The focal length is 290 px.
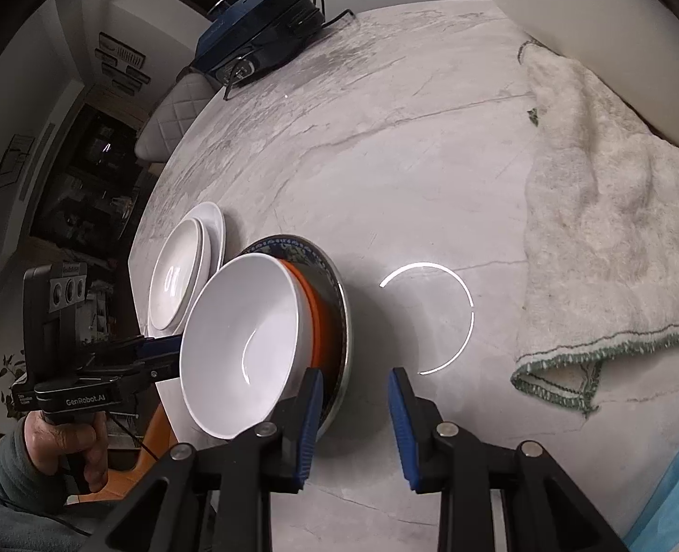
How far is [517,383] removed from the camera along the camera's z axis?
0.120 metres

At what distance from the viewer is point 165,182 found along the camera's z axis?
663mm

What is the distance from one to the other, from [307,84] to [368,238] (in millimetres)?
320

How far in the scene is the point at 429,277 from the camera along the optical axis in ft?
0.580

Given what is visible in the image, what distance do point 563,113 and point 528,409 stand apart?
17.7cm

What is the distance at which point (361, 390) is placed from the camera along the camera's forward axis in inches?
6.99

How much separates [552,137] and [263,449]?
208mm

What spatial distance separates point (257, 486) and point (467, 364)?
0.434 ft

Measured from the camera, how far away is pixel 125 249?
11.701ft

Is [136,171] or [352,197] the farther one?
[136,171]

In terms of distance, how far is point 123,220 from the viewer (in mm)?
2983

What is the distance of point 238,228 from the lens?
12.81 inches

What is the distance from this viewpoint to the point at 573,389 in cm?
10.3

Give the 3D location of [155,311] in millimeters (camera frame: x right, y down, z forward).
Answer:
(-262, 44, 343)

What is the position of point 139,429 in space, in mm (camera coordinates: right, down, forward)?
(-2225, 1595, 2221)

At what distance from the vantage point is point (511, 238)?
15.3 centimetres

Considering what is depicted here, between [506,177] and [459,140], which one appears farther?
[459,140]

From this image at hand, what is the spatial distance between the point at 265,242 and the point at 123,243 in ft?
15.318

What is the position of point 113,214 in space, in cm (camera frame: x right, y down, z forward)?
(-316.8, -95.5, 303.8)

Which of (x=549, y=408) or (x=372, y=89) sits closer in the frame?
(x=549, y=408)

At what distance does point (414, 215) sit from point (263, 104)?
16.02 inches

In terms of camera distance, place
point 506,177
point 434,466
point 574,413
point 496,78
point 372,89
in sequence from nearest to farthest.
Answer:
1. point 434,466
2. point 574,413
3. point 506,177
4. point 496,78
5. point 372,89

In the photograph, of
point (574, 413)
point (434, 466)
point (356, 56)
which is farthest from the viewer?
point (356, 56)
